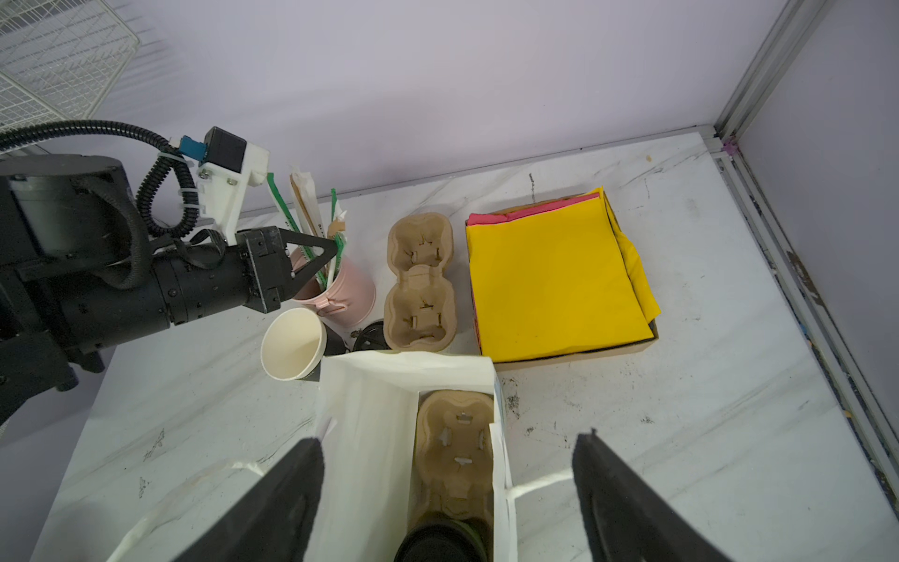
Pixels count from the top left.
Q1. Zoomed in at the top of this image and scrolling down, which of the takeout coffee at 438,540 or the pink plastic cup at 350,292 comes into view first?
A1. The pink plastic cup

Q2. First claim: the pink plastic cup at 350,292 is nearer the camera than the takeout coffee at 438,540. Second claim: the takeout coffee at 438,540 is nearer the camera than the pink plastic cup at 350,292. Which is false, the first claim or the second claim?
A2. The first claim

